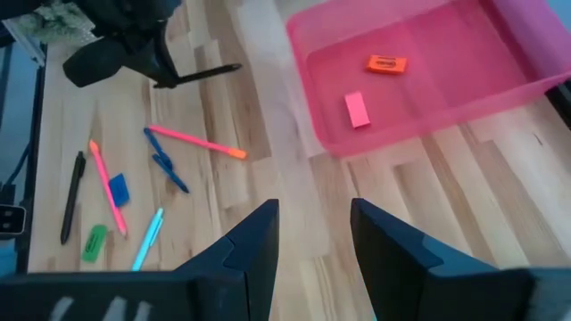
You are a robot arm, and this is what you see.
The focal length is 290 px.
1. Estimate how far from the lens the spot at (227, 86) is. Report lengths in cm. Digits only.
44.0
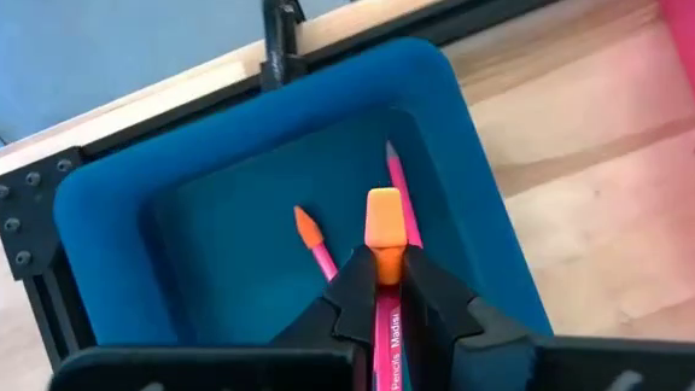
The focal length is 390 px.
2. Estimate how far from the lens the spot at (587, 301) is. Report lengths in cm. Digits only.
22.0
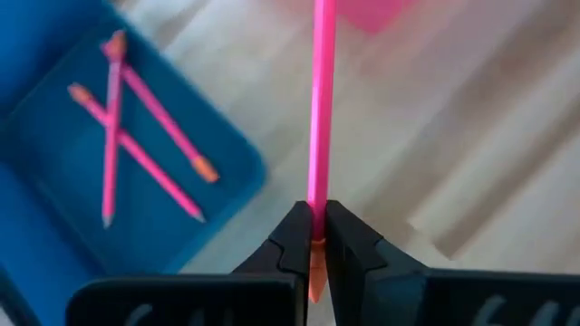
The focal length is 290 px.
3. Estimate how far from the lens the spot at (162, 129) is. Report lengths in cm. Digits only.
26.9
